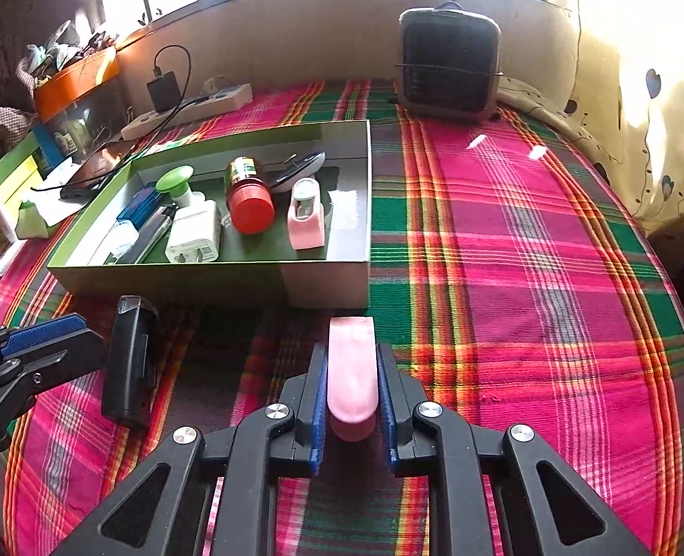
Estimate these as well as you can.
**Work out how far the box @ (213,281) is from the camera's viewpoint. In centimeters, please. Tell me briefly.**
Looks like 13.9 cm.

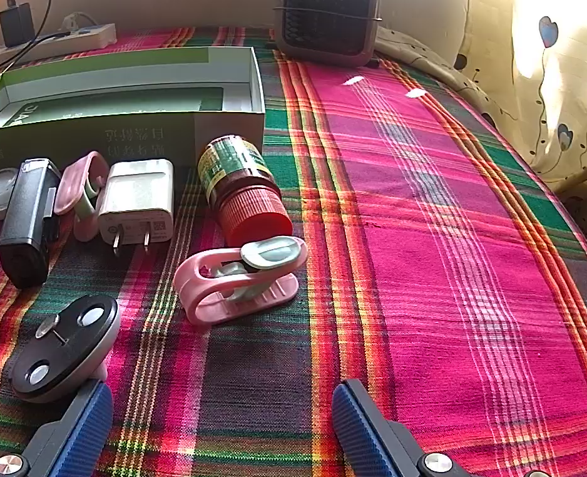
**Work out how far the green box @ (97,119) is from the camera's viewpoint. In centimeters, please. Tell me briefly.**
Looks like 18.4 cm.

